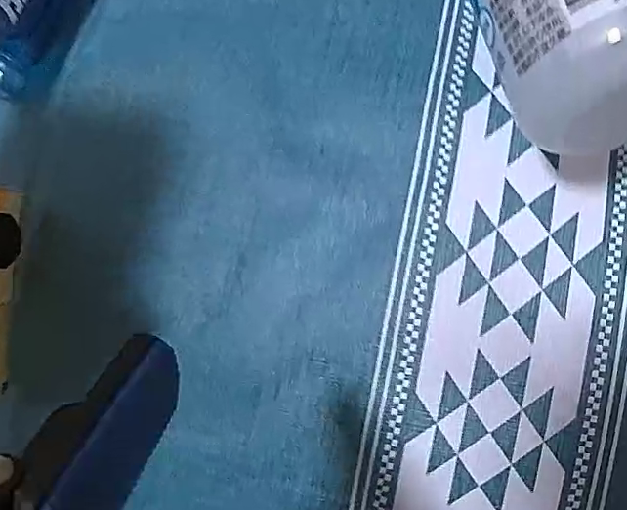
Question: Which one is farther, camera-wise: the spot at x=618, y=39 or the spot at x=20, y=372?
Answer: The spot at x=20, y=372.

Question: Distance from camera to the spot at x=502, y=411: does it exceed 70 mm?
Answer: Yep.

Question: Give me the range from the camera to the spot at x=395, y=160.
Answer: Approximately 183 mm.

Question: Roughly how far is the spot at x=76, y=275 from the spot at x=20, y=372 in the actual scene?
Answer: Approximately 52 mm.

Question: How far apart are the spot at x=322, y=137 and the spot at x=395, y=160 in real space, point to point?
Answer: Approximately 27 mm.

Question: Estimate how far from the lens the spot at x=76, y=275 is.
Answer: Approximately 225 mm.

